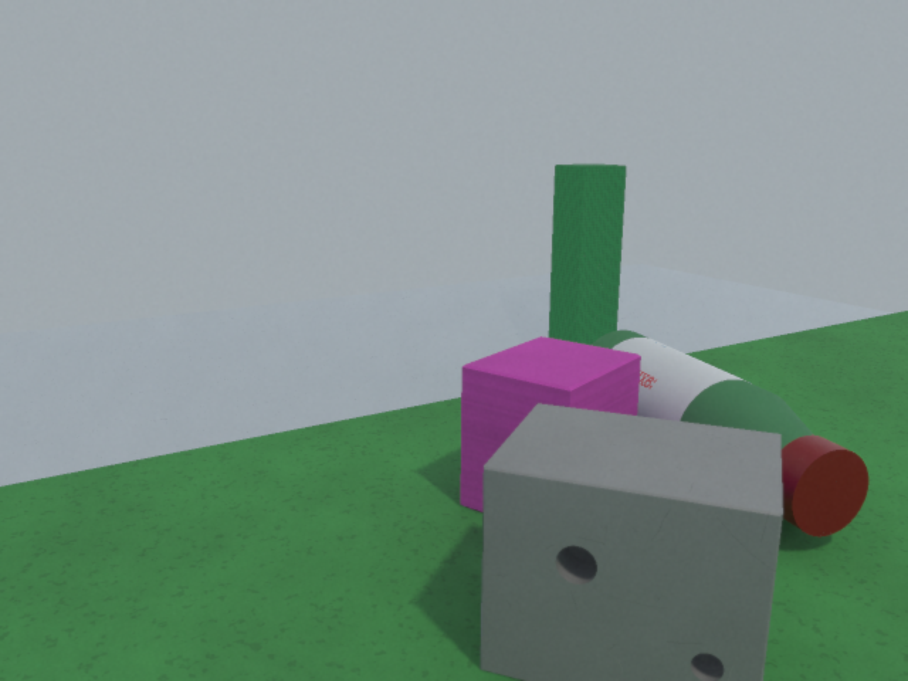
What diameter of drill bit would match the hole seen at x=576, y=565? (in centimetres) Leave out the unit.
1.0
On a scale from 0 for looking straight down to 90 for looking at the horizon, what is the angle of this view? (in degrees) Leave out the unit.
75
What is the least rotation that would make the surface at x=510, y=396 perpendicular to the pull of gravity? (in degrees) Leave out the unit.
90
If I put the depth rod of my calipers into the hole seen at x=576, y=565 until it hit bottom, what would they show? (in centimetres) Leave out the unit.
1.1
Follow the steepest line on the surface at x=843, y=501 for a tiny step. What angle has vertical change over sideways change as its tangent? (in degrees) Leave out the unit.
90
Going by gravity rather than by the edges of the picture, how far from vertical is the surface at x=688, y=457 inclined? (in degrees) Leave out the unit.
90
